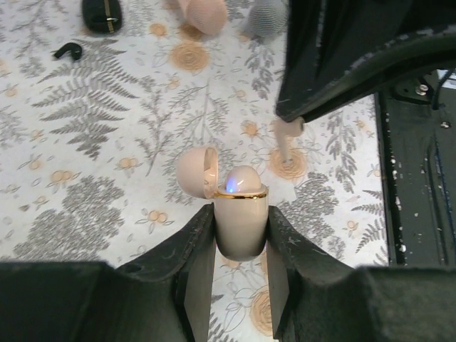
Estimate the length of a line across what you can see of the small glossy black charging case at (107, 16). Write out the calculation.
Physical size ~ 4.2 cm
Edge pixels: (83, 16), (122, 16)
Size in pixels = 122 - 83 = 39 px
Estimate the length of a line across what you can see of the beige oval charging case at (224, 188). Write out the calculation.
Physical size ~ 4.9 cm
Edge pixels: (198, 146), (262, 250)
Size in pixels = sqrt((262 - 198)**2 + (250 - 146)**2) = 122 px
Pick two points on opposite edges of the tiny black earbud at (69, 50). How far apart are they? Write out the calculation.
Physical size ~ 2.7 cm
Edge pixels: (57, 49), (82, 52)
Size in pixels = sqrt((82 - 57)**2 + (52 - 49)**2) = 25 px
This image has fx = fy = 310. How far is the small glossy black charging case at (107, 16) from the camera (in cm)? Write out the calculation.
Depth = focal length * physical size / size in pixels = 310 * 4.2 / 39 = 33.4 cm
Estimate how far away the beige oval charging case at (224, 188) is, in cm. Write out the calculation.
Depth = focal length * physical size / size in pixels = 310 * 4.9 / 122 = 12.5 cm
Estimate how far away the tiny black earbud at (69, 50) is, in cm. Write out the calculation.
Depth = focal length * physical size / size in pixels = 310 * 2.7 / 25 = 33.5 cm
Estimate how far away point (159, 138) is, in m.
0.313
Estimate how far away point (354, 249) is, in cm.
30.0
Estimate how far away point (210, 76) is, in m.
0.358
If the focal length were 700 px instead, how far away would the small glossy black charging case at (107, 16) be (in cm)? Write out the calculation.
Depth = focal length * physical size / size in pixels = 700 * 4.2 / 39 = 75.4 cm
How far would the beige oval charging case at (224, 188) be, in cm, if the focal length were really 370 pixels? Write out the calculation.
Depth = focal length * physical size / size in pixels = 370 * 4.9 / 122 = 14.9 cm
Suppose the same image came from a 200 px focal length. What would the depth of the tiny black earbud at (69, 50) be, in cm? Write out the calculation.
Depth = focal length * physical size / size in pixels = 200 * 2.7 / 25 = 21.6 cm
